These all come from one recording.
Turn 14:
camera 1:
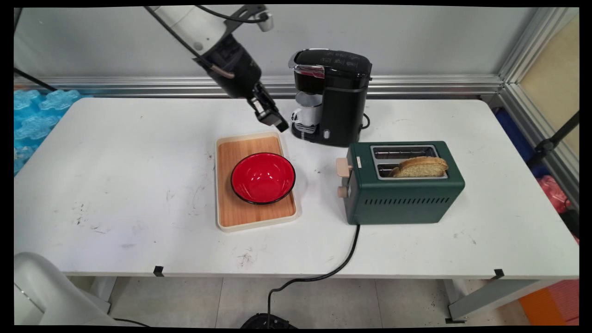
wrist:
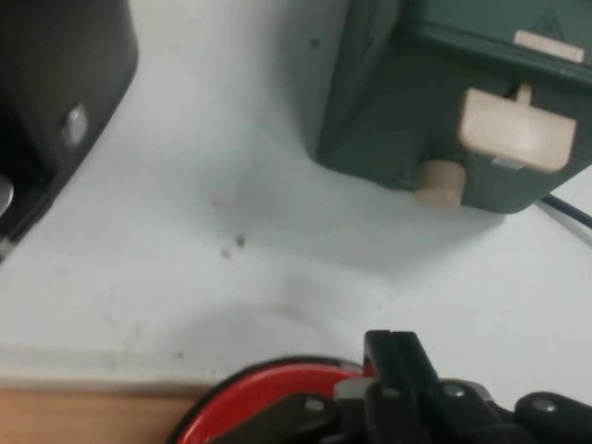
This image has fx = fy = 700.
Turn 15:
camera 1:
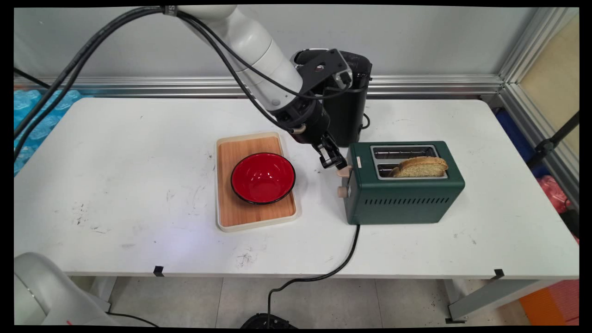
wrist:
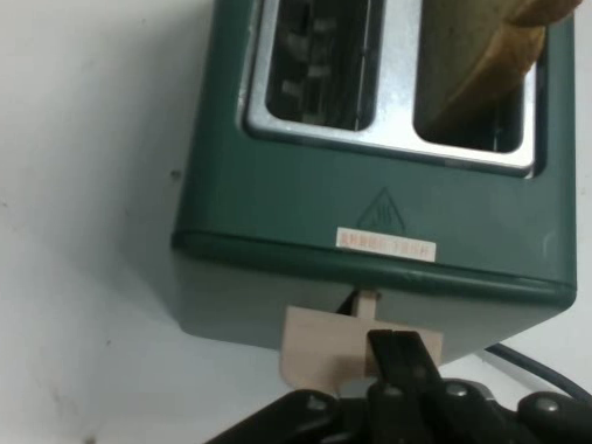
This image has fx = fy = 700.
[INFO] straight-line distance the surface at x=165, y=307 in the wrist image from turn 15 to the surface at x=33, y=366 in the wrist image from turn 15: 70mm
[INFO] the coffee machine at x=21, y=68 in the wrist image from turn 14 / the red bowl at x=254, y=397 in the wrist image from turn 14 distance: 188mm
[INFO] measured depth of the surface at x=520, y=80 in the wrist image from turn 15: 237mm
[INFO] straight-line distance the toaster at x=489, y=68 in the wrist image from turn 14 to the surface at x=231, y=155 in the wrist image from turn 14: 184mm
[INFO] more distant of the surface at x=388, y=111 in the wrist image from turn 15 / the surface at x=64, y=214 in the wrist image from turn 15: the surface at x=64, y=214 in the wrist image from turn 15
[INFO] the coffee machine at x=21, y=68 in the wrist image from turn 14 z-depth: 306mm
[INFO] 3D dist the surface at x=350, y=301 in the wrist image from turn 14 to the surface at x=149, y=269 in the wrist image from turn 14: 122mm
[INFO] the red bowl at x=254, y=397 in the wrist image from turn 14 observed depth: 350mm
